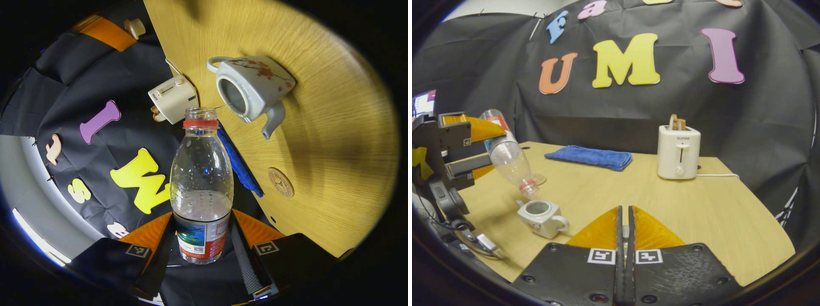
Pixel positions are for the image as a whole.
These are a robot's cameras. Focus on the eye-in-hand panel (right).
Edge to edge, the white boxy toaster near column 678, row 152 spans 12.7 centimeters.
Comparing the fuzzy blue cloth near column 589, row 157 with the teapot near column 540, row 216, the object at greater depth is the fuzzy blue cloth.
